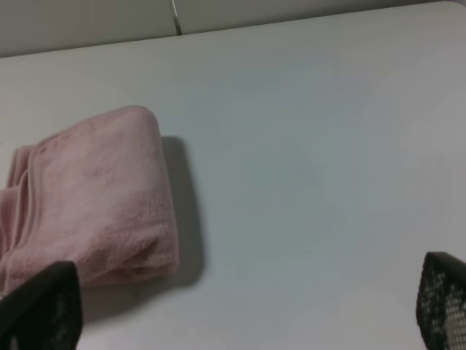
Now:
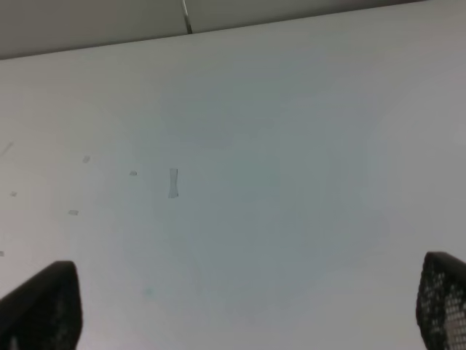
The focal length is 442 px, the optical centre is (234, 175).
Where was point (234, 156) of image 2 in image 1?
[224, 157]
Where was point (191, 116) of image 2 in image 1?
[181, 117]
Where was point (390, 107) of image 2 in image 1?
[379, 109]
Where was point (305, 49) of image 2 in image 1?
[295, 51]
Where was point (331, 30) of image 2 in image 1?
[321, 32]
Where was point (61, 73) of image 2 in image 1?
[50, 73]
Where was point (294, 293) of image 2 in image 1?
[284, 294]
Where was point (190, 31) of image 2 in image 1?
[180, 33]
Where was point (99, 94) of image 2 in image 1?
[88, 95]
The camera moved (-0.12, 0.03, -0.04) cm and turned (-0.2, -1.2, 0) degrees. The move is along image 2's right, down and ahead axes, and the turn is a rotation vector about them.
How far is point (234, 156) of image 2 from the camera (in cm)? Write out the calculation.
Match in image 1: (224, 157)
Lens distortion: small
Corrected for the turn = (224, 157) rotated by (0.2, 1.2, 0) degrees = (233, 155)
Parallax in x = 233 - 234 = -1 px, too small to triangulate
Depth ≈ 50.3 cm
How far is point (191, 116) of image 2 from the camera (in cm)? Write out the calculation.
Match in image 1: (181, 117)
Lens distortion: small
Corrected for the turn = (181, 117) rotated by (0.2, 1.2, 0) degrees = (190, 116)
Parallax in x = 190 - 191 = -1 px, too small to triangulate
Depth ≈ 55.2 cm
